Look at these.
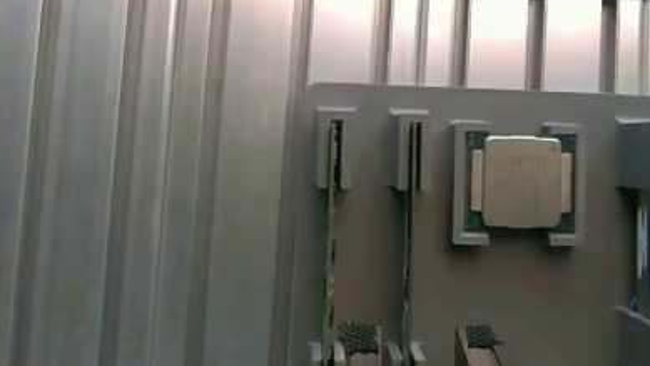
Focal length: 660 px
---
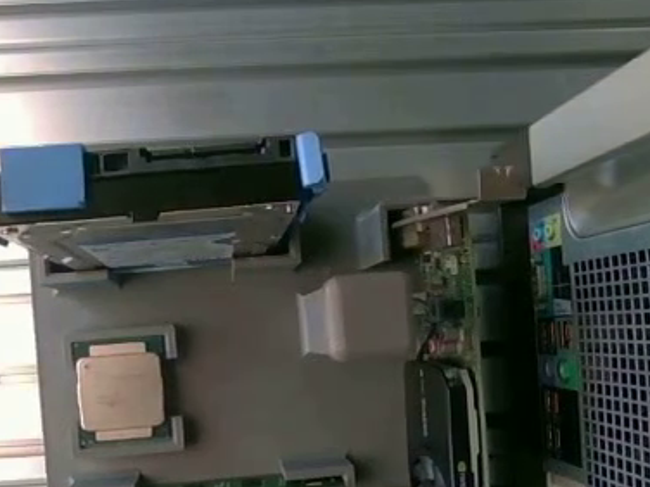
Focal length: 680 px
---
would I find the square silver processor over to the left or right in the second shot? left
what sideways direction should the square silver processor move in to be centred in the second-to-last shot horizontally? left
